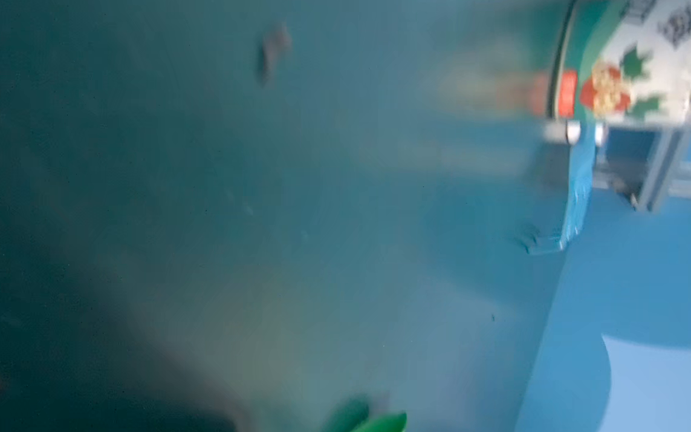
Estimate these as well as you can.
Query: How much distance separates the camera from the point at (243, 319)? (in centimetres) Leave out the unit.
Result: 8.2
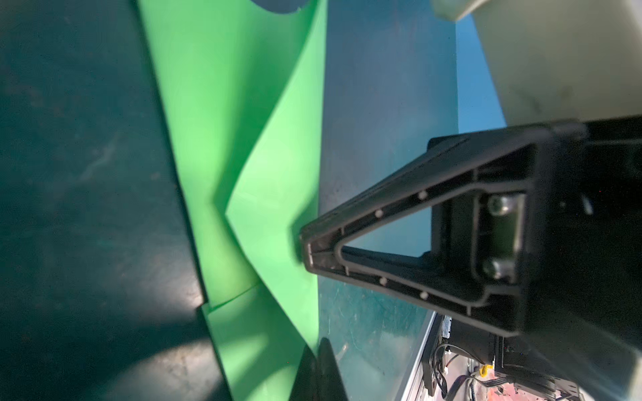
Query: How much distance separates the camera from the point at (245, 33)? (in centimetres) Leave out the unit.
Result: 7.3
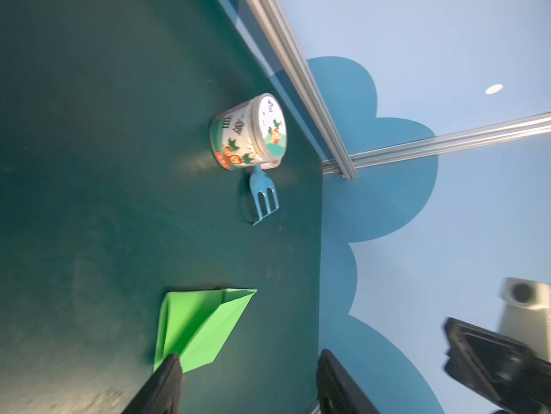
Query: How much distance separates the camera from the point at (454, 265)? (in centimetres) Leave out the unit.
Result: 64.8
